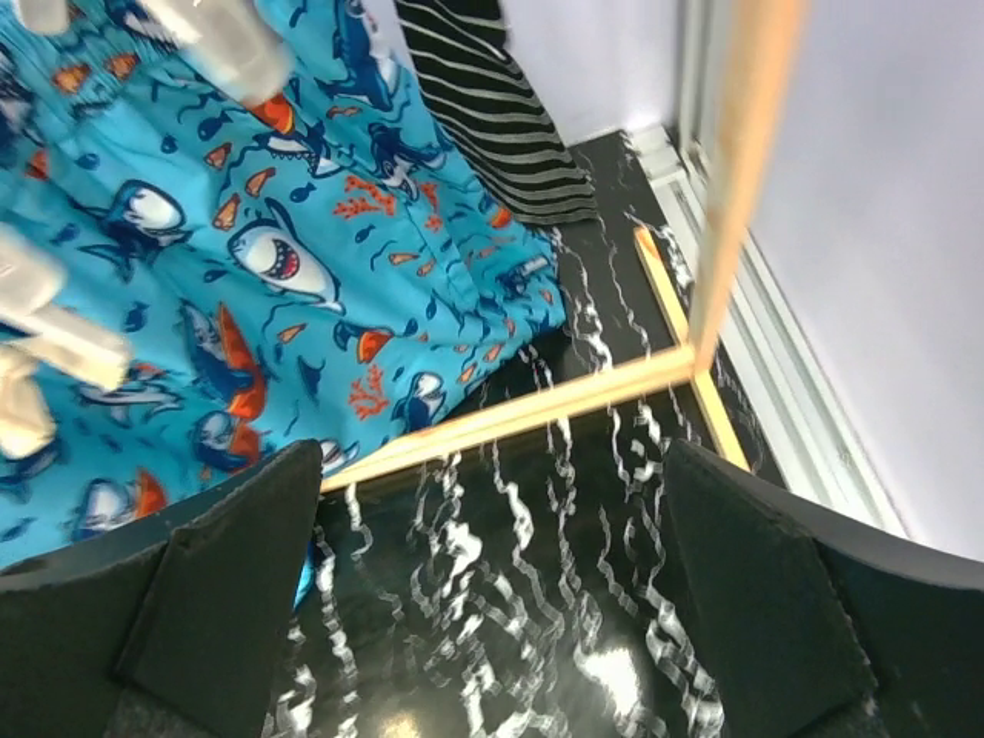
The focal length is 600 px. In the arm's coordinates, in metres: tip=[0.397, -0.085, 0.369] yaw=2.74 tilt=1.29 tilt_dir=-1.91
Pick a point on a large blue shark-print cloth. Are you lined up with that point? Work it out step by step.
Large blue shark-print cloth: at (309, 272)
Where the gripper would land if it went straight down: (604, 578)
Error right in the image: about -0.131 m
Error up in the image: about 0.145 m
Image right, in the arm's axes = (cos(yaw), sin(yaw)) = (cos(2.74), sin(2.74)) = (-0.920, 0.391)
Image up, in the arm's axes = (-sin(yaw), cos(yaw)) = (-0.391, -0.920)
Move = error right * image right + error up * image up = -0.131 * (-0.920, 0.391) + 0.145 * (-0.391, -0.920) = (0.064, -0.185) m
New position = tip + move = (0.397, -0.085) + (0.064, -0.185) = (0.461, -0.270) m
Distance to move = sqrt(0.064^2 + (-0.185)^2) = 0.196 m
Lined up (within 0.02 m)? 0.196 >= 0.02, so no
